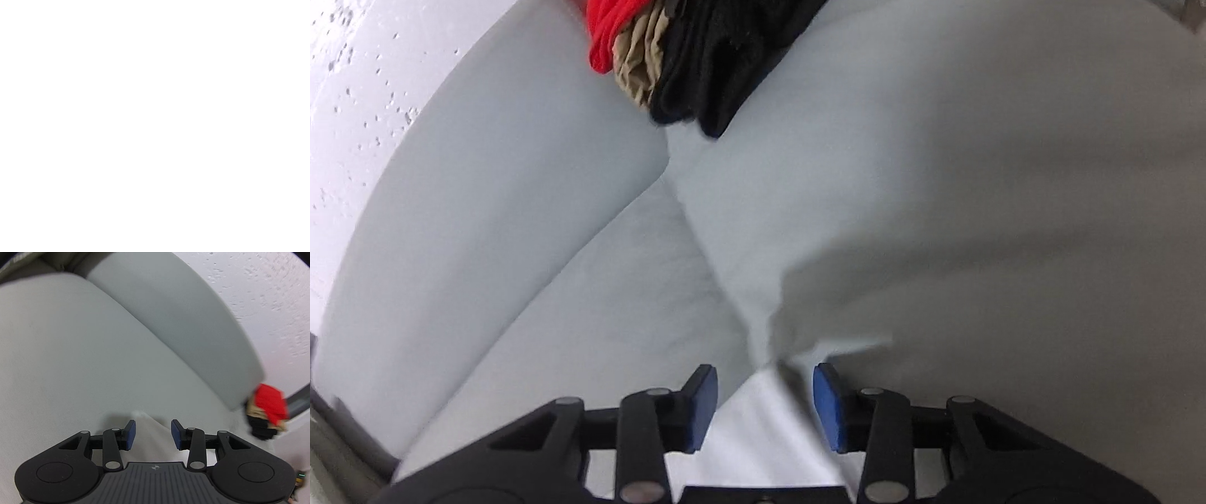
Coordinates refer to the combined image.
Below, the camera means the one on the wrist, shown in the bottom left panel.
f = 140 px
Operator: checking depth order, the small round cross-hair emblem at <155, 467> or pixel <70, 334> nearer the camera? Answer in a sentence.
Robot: Of the small round cross-hair emblem at <155, 467> and pixel <70, 334>, nearest the camera position is the small round cross-hair emblem at <155, 467>.
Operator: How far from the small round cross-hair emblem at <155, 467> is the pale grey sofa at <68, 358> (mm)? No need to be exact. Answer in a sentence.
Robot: The Euclidean distance from the pale grey sofa at <68, 358> to the small round cross-hair emblem at <155, 467> measures 216 millimeters.
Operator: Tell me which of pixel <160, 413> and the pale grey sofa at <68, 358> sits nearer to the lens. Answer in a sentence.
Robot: Of pixel <160, 413> and the pale grey sofa at <68, 358>, the shallower in depth is the pale grey sofa at <68, 358>.
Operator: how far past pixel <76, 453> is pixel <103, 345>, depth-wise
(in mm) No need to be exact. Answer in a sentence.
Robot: The depth of pixel <103, 345> exceeds that of pixel <76, 453> by 205 millimeters.
